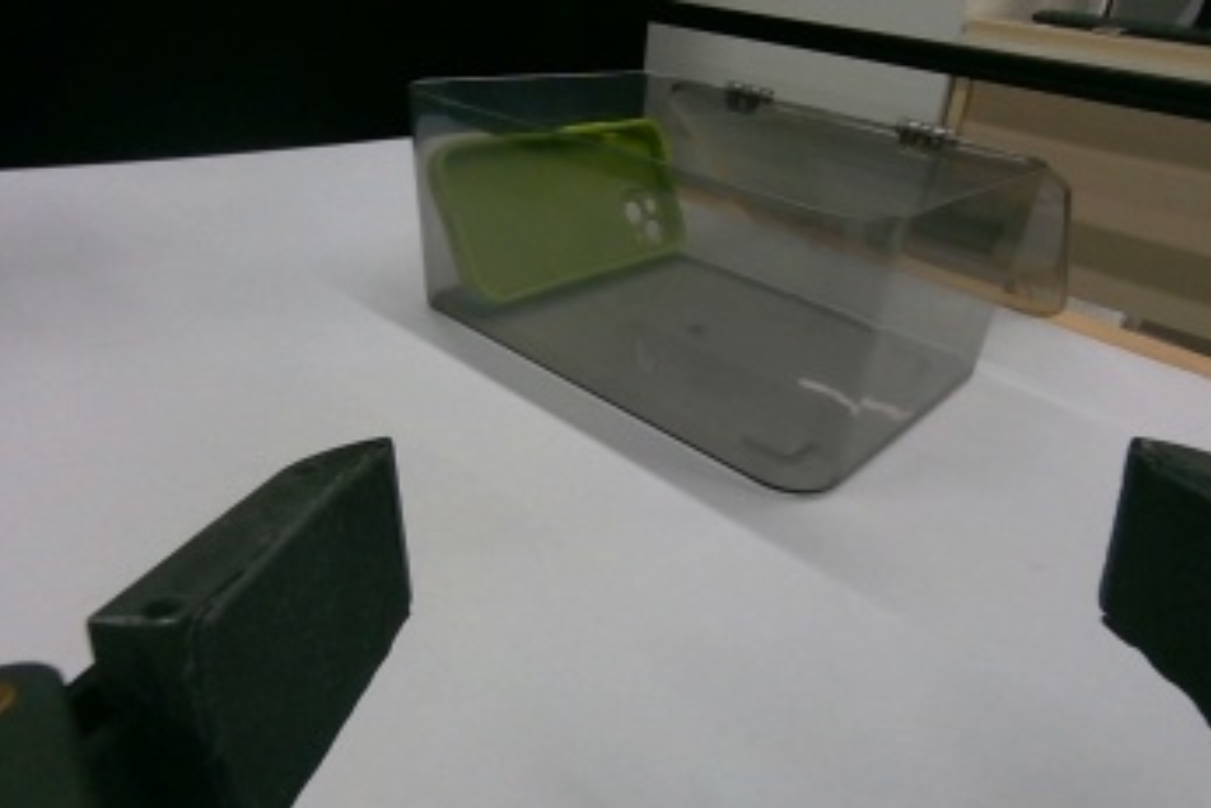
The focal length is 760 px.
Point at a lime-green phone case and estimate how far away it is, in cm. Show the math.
Pixel: (547, 211)
Endpoints: (535, 131), (579, 282)
Size in pixels = sqrt((579 - 535)^2 + (282 - 131)^2) = 157 px
Actual size ≈ 5.6 cm
Depth = focal length * actual size / size in pixels = 760 * 5.6 / 157 = 27.1 cm
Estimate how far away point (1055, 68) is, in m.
1.02
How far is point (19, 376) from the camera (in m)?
0.28
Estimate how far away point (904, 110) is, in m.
1.46
